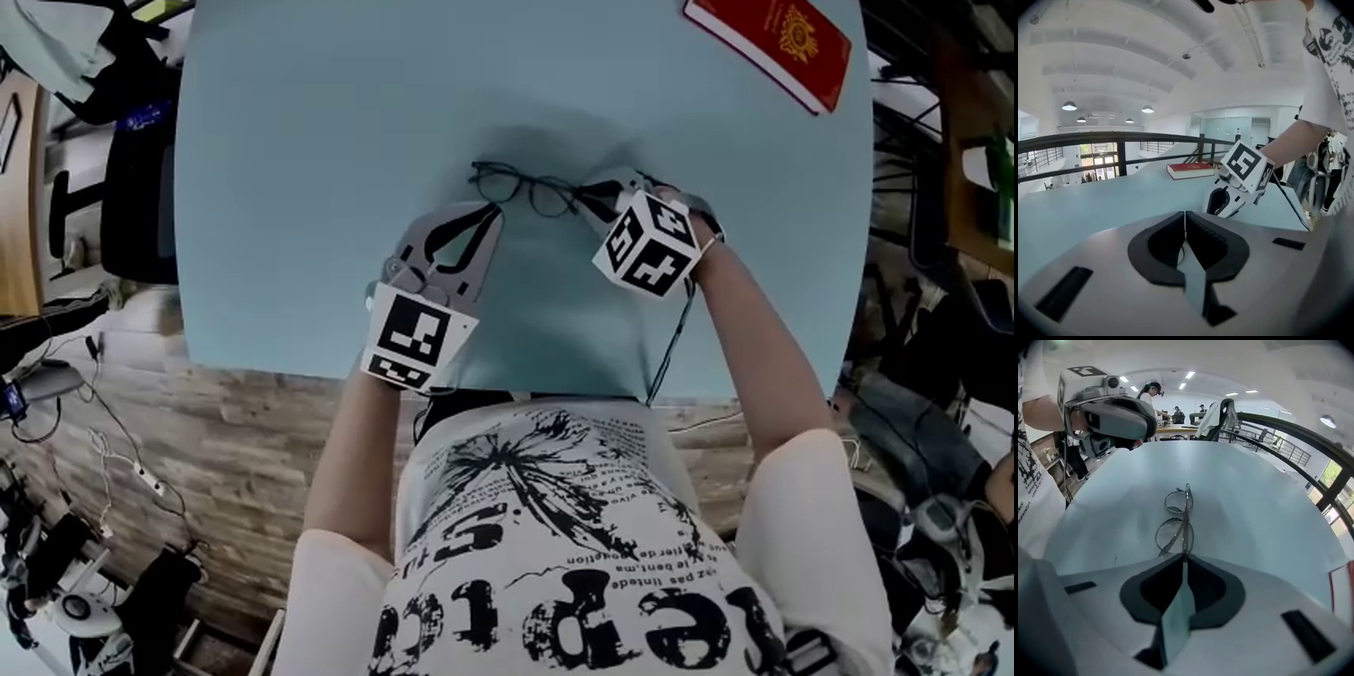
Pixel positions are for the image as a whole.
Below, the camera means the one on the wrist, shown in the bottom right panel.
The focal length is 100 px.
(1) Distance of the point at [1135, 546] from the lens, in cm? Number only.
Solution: 13.2
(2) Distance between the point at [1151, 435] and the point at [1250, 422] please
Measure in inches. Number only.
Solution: 231.8
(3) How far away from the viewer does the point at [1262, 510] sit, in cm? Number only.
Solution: 18.5
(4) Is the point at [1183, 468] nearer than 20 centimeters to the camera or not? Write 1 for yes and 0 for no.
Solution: 0
